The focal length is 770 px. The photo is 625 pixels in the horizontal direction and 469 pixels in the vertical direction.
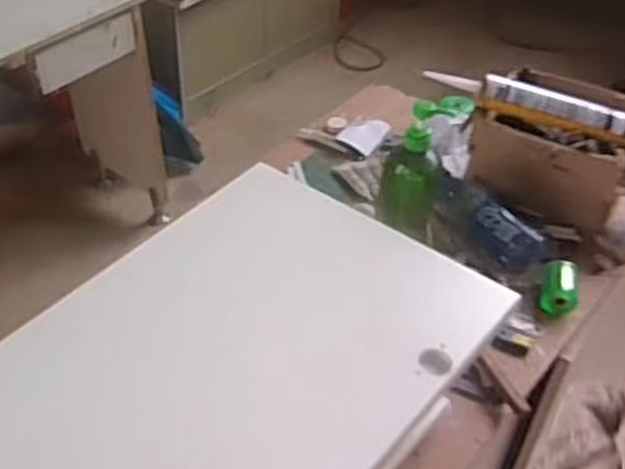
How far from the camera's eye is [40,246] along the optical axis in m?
2.634

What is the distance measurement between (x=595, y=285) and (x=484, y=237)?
0.183 metres

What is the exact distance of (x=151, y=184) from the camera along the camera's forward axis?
2455mm

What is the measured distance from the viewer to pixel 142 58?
2.099m

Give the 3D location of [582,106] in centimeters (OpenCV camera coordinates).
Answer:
(41.6, -19.7, 123.9)

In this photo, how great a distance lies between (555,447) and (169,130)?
2.264m

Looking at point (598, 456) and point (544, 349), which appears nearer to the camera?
point (598, 456)

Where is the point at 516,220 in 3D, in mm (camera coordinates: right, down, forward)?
(312, -21, 1212)

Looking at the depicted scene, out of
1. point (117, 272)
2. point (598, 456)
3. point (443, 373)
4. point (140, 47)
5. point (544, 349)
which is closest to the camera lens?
point (598, 456)

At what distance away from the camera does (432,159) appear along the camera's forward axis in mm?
1087

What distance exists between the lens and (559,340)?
3.650ft

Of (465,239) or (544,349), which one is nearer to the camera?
(544,349)

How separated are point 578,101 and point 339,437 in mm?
664

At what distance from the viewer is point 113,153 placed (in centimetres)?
255.5

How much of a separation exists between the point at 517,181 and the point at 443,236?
0.498 feet

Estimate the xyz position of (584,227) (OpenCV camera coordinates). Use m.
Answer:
(0.423, -0.011, 1.241)

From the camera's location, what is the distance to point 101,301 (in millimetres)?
906

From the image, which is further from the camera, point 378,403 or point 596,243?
point 596,243

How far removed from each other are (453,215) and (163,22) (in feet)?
5.575

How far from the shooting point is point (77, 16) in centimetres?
189.8

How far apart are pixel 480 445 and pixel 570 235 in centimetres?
45.5

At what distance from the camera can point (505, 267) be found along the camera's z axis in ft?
3.952

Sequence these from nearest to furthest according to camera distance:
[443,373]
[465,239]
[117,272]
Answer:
[443,373] < [117,272] < [465,239]
